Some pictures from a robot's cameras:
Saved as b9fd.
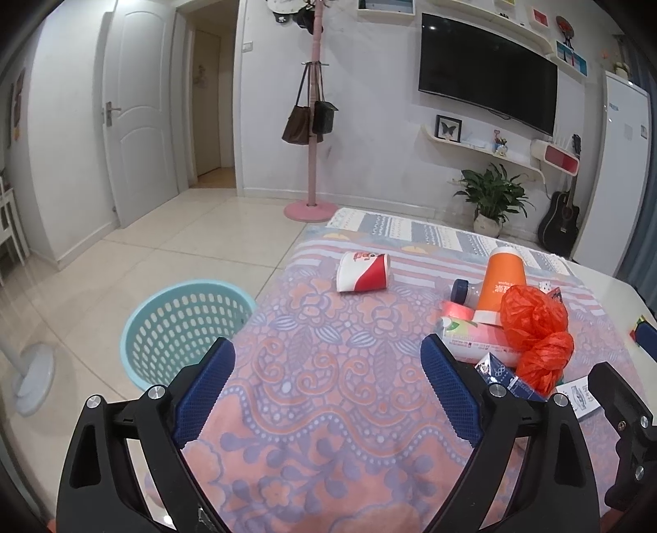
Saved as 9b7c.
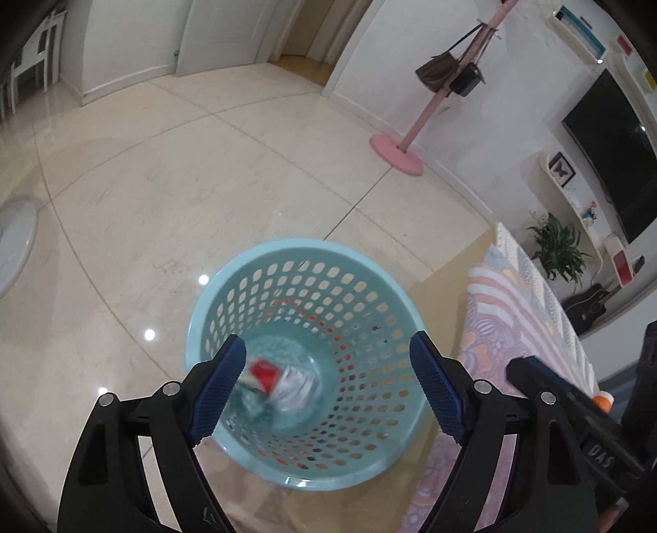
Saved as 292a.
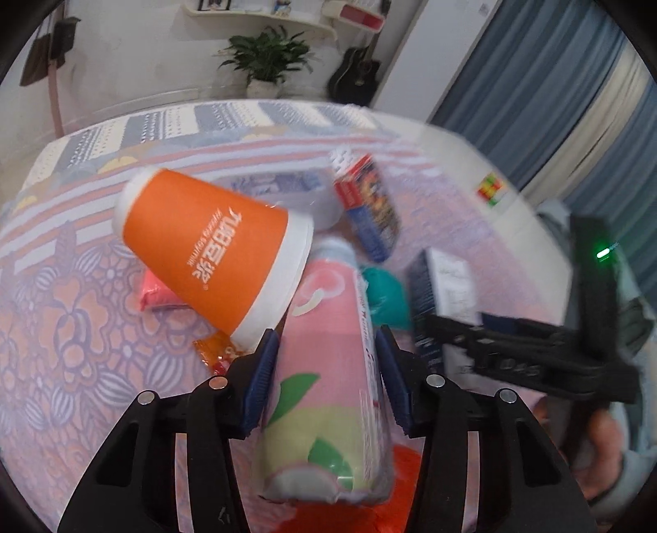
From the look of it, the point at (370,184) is 22.0 cm from the camera.
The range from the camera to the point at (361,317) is 11.5 cm.
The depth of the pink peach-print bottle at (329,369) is 8.7 cm.
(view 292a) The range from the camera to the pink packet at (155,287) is 13.3 cm.
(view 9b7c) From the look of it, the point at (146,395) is 37.0 cm from the camera.
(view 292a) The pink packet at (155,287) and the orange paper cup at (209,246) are 6.3 cm apart.
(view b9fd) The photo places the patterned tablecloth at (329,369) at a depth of 25.8 cm.
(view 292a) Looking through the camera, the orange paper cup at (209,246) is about 10.8 cm away.
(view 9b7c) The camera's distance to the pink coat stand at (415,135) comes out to 122.6 cm.
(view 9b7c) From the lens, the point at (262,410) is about 39.4 cm away.
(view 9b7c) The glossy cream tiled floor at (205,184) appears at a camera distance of 70.0 cm.
